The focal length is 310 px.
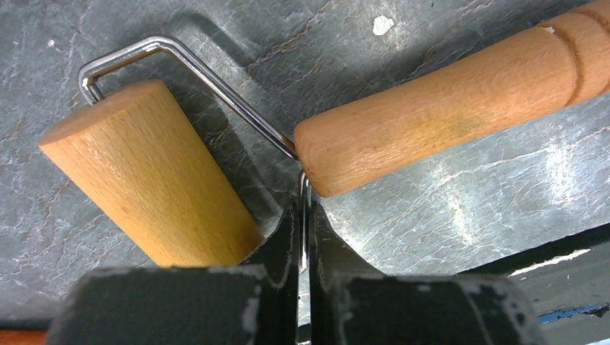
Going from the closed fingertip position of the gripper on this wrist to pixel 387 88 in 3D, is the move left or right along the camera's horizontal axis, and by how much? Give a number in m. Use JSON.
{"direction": "right", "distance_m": 0.032}

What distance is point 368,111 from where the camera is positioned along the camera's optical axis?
0.098m

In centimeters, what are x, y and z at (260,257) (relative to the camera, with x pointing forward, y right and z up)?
(8.6, -1.4, -2.3)

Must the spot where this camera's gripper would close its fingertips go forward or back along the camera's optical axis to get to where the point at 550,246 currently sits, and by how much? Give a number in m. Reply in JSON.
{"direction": "forward", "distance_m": 0.029}

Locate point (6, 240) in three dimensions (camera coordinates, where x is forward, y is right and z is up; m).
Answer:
(0.153, -0.150, -0.033)

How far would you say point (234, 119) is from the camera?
12.4 cm

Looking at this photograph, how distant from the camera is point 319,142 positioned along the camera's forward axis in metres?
0.099

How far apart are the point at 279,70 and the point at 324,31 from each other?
0.82 inches

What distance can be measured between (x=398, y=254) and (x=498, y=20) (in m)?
0.120

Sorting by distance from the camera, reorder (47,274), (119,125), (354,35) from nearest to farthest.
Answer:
1. (119,125)
2. (354,35)
3. (47,274)

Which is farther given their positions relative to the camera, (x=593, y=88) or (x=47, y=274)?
(x=47, y=274)

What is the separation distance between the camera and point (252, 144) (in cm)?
13.0

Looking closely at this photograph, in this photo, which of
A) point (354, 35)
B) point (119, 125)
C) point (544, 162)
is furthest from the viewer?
point (544, 162)

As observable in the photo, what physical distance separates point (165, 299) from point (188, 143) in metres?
0.080

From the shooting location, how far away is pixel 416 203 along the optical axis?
154mm

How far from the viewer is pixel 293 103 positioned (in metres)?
0.121

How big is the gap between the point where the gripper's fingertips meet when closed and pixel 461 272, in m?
0.108

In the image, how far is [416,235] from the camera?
0.546 ft

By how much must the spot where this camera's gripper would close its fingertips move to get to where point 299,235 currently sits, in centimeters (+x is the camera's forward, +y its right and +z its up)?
(-4.4, -0.2, -0.3)

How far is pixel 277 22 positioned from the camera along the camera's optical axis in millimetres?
105

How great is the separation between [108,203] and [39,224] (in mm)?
88

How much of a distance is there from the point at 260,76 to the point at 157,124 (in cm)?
4.0

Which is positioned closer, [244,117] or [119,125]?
[119,125]

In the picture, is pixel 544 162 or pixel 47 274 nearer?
pixel 544 162

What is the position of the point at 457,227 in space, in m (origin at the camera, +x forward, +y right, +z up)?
(0.165, 0.078, -0.028)

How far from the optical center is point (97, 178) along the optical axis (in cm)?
8.9
